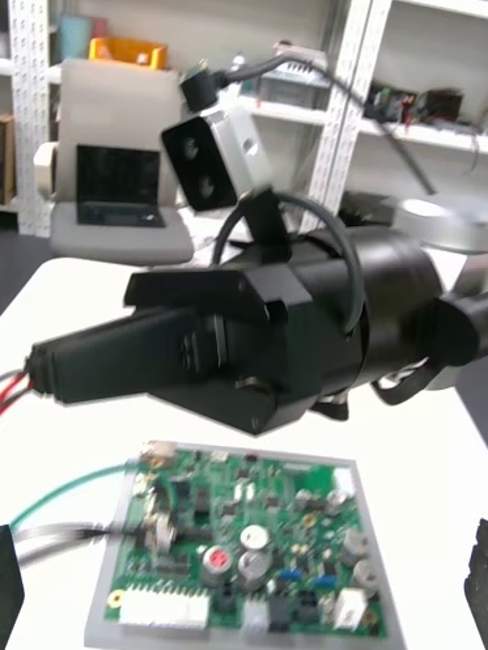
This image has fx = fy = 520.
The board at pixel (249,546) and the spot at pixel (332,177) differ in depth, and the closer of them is the board at pixel (249,546).
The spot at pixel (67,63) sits 5.6 feet from the camera.
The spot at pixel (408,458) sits 2.2 feet from the camera.
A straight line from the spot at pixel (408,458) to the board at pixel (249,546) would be 1.3 feet long.
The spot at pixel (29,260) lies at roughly 7.6 feet from the camera.
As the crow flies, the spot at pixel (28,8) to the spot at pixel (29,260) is 3.4 feet.
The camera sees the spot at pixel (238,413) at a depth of 0.7 feet.
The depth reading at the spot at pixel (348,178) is 9.3 feet.
